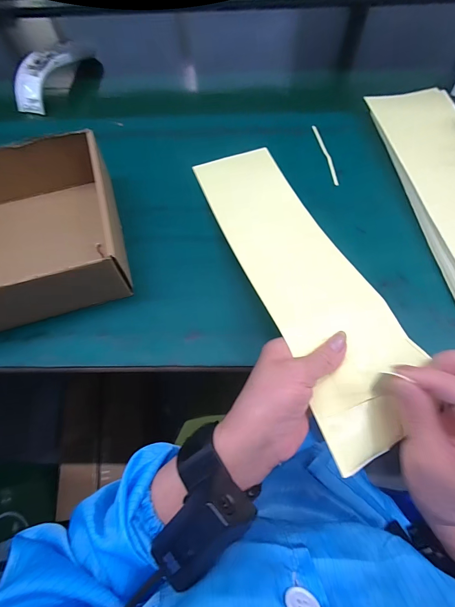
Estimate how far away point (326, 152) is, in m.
0.425
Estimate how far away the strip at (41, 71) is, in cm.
51.3
